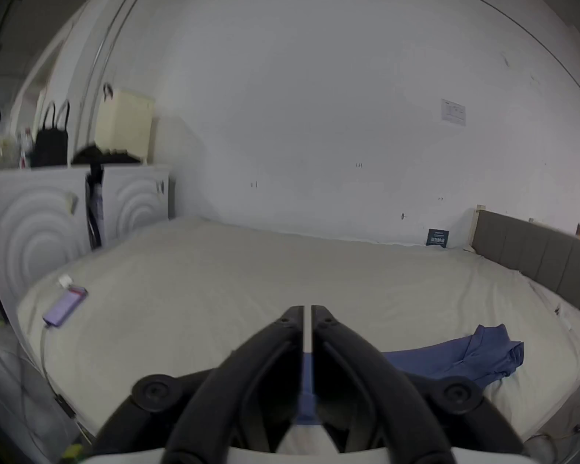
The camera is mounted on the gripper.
Checking: how far is the spot at pixel (325, 243) from my camera right now? Answer in centimetres.
From the viewpoint of this photo, the spot at pixel (325, 243) is 107.1 cm away.
What distance separates the spot at pixel (325, 243) from the spot at pixel (278, 50)? Answer in centimetres.
Between the spot at pixel (325, 243) and the spot at pixel (278, 50), the distance is 131.9 cm.
Estimate the camera's range to the spot at pixel (403, 45). Answer in centimetres.
Measured from the camera, the spot at pixel (403, 45) is 90.9 cm away.
